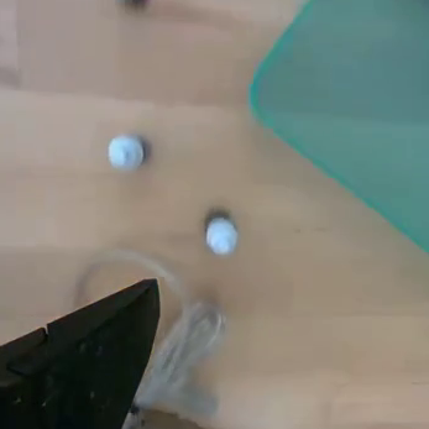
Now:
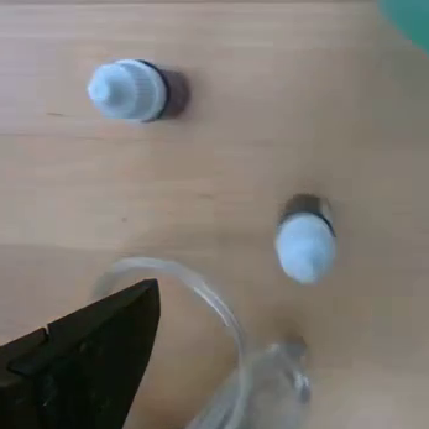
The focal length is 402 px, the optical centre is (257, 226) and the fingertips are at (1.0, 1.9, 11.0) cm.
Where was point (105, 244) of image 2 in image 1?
[87, 244]
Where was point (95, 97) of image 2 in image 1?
[115, 158]
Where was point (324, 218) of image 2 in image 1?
[230, 223]
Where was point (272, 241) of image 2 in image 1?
[200, 237]
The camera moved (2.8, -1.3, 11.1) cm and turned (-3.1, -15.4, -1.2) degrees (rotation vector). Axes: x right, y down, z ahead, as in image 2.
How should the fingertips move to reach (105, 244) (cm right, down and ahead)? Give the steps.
In image 1: (87, 244)
Lens distortion: small
Without the rotation = (87, 244) rotated by (3.1, 15.4, 1.2) degrees = (204, 219)
Shift in x = 204 - 105 = 99 px
Pixels from centre = 204 - 257 = -53 px
Depth = (focal length * move right - pixels from centre * move ahead) / shift = (402 * 2.8 - (-53) * 11.1) / 99 = (1125.6 - (-588.3)) / 99 = 1713.9 / 99 = 17.3 cm
Right of the camera = (x - centre x) * depth / focal length = (105 - 257) * 17.3 / 402 = -6.5 cm
Down from the camera = (y - centre y) * depth / focal length = (244 - 226) * 17.3 / 402 = 0.8 cm
From the fingertips = (right, down, depth) - fingertips = (-6.5, 0.8, 17.3) - (1.0, 1.9, 11.0) = (-7.5, -1.1, 6.3) cm
If I closed now, would that point be between the fingertips? no
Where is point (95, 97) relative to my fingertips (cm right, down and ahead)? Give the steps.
In image 1: (115, 158)
Lens distortion: small
Without the rotation = (115, 158) rotated by (3.1, 15.4, 1.2) degrees = (229, 138)
Shift in x = 229 - 95 = 134 px
Pixels from centre = 229 - 257 = -28 px
Depth = (focal length * move right - pixels from centre * move ahead) / shift = (402 * 2.8 - (-28) * 11.1) / 134 = (1125.6 - (-310.8)) / 134 = 1436.4 / 134 = 10.7 cm
Right of the camera = (x - centre x) * depth / focal length = (95 - 257) * 10.7 / 402 = -4.3 cm
Down from the camera = (y - centre y) * depth / focal length = (97 - 226) * 10.7 / 402 = -3.4 cm
From the fingertips = (right, down, depth) - fingertips = (-4.3, -3.4, 10.7) - (1.0, 1.9, 11.0) = (-5.3, -5.3, -0.3) cm
If I closed now, would that point be between the fingertips? no
